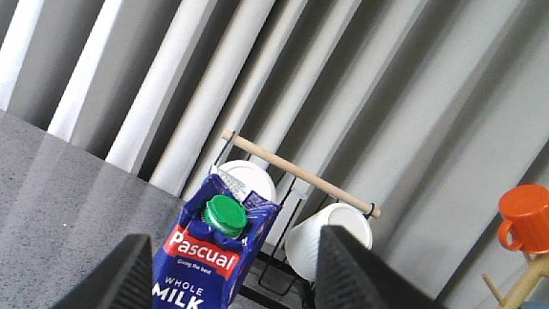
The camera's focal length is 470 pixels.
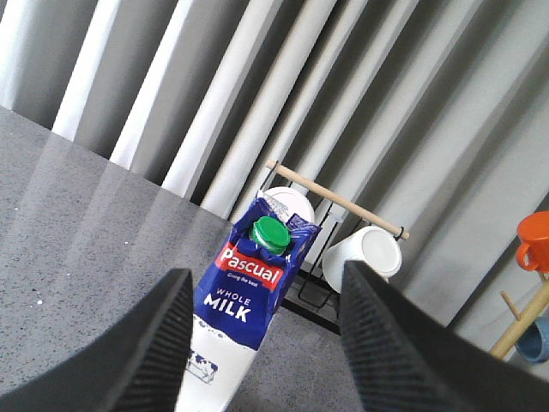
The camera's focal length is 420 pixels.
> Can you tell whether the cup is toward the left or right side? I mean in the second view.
right
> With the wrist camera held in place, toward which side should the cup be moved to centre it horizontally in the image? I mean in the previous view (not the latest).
left
